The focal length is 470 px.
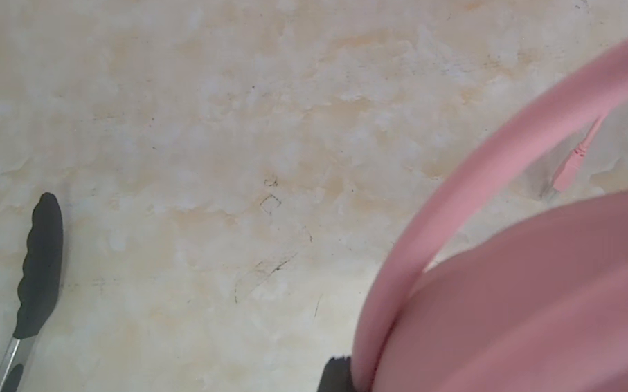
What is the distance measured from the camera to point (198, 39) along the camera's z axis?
1.266 feet

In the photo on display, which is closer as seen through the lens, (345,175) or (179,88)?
(345,175)

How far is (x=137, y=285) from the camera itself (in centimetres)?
37.2

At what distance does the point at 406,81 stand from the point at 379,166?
0.224ft

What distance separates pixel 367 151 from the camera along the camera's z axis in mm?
356

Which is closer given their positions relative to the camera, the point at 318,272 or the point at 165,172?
the point at 318,272

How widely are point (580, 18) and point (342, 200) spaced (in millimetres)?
235

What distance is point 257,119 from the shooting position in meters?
0.371

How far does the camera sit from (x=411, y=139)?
1.153 ft

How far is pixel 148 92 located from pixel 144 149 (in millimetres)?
44

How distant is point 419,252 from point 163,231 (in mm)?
328

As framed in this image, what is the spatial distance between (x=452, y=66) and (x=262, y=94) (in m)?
0.154

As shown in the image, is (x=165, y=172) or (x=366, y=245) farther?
(x=165, y=172)

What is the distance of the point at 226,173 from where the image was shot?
0.371 meters

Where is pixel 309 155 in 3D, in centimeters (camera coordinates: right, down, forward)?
(-0.2, -3.1, 36.3)

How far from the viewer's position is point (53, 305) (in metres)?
0.374

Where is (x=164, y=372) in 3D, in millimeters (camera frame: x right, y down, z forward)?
(-103, 114, 363)

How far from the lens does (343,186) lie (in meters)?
0.356

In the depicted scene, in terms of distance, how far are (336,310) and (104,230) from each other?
0.609ft

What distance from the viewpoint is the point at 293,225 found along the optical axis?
1.179ft

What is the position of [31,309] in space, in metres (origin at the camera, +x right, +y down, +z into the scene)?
(-0.190, 0.069, 0.354)
